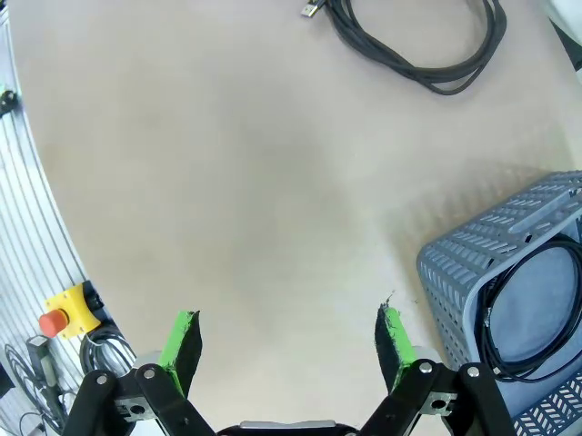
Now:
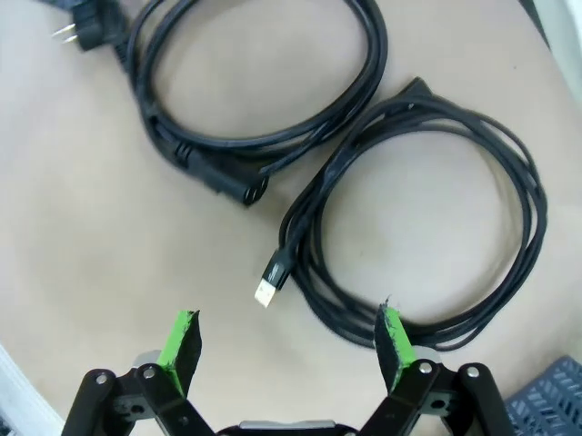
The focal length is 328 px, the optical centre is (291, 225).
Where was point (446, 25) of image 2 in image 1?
out of view
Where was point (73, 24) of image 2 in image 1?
out of view
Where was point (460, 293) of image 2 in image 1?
[449, 60]
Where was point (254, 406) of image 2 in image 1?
[271, 134]
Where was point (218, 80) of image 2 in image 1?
out of view
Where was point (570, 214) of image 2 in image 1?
[531, 41]
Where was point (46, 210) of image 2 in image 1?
out of view
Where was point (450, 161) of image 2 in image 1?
out of view
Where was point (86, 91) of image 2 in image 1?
out of view
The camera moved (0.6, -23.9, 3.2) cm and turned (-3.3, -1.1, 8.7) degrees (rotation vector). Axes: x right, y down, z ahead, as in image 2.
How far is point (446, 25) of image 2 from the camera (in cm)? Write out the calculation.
Match in image 1: out of view, so can't triangulate
Depth by eye ≈ 17.3 cm
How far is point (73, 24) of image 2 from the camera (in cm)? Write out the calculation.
Match in image 1: out of view, so can't triangulate
Depth by eye ≈ 15.5 cm
